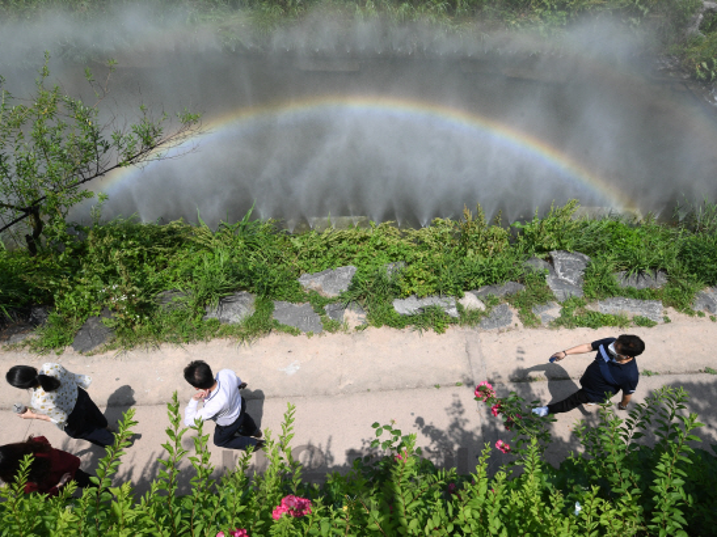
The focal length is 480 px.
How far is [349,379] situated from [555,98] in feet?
36.7

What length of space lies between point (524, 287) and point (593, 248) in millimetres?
1406

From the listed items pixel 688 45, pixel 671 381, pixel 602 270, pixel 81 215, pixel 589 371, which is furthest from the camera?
pixel 688 45

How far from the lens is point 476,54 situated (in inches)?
582

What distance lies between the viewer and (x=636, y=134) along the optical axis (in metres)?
11.9

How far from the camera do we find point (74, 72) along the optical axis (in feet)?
43.3

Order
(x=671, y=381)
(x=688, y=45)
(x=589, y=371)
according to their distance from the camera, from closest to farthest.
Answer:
(x=589, y=371) → (x=671, y=381) → (x=688, y=45)

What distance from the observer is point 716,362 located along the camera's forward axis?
534cm

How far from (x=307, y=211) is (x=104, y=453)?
17.9 ft

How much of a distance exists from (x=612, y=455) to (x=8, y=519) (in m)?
3.15

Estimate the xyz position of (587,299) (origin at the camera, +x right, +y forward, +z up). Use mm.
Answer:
(2793, 5964, -377)

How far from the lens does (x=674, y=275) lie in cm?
618

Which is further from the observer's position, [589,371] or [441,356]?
[441,356]

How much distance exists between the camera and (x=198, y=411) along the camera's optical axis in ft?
12.4

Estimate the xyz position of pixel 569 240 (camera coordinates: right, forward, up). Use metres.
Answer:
(2.85, 6.62, 0.38)

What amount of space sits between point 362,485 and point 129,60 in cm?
1520

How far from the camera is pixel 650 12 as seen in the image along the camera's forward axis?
15185 millimetres

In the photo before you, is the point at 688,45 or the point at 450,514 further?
the point at 688,45

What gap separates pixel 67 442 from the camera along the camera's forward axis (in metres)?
4.46

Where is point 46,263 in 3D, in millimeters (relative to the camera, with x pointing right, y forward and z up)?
(-3997, 5931, 58)

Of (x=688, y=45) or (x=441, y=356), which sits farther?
(x=688, y=45)

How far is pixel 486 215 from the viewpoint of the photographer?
349 inches

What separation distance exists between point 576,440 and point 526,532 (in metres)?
2.62
